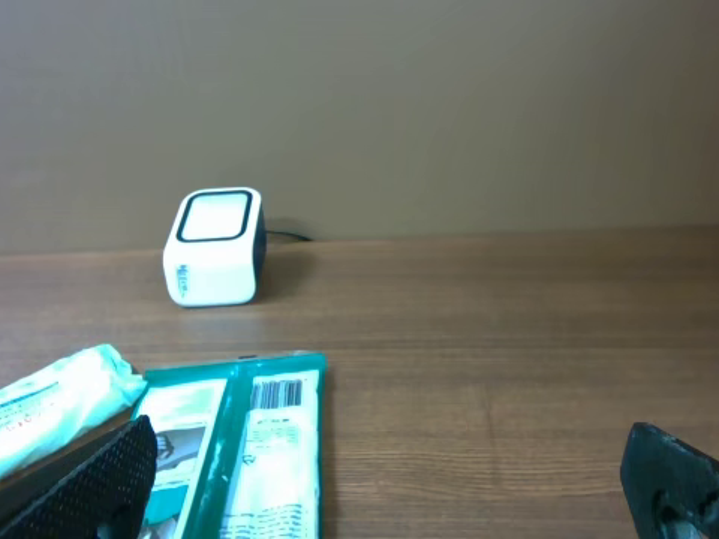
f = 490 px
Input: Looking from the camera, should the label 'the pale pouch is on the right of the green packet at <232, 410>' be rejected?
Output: Yes.
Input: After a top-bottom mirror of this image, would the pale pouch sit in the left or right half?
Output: Left.
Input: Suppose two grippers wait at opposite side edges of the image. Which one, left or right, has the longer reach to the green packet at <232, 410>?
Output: Right.
